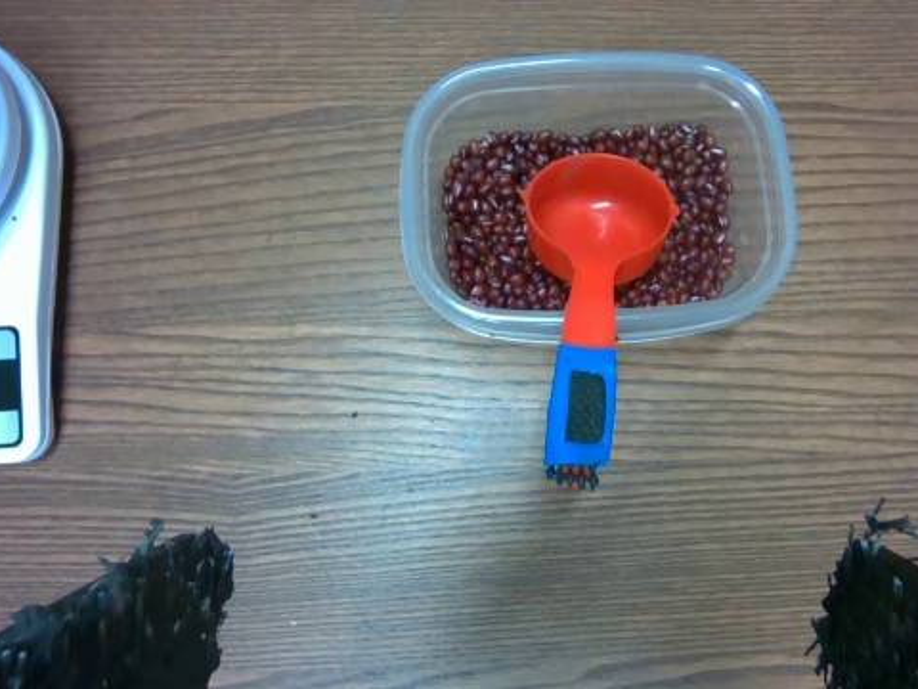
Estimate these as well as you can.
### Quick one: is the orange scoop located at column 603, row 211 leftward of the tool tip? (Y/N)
N

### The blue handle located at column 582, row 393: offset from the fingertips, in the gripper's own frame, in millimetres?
15 mm right, 35 mm down and 117 mm forward

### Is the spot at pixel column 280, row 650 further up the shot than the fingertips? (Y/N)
N

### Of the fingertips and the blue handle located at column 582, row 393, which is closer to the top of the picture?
the blue handle located at column 582, row 393

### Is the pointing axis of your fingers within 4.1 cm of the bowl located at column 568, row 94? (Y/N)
N

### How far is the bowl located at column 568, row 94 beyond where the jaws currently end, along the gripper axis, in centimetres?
around 21.9 cm

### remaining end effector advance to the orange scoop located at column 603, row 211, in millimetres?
around 223 mm

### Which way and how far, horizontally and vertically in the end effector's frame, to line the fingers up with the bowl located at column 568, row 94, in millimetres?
13 mm right and 57 mm up

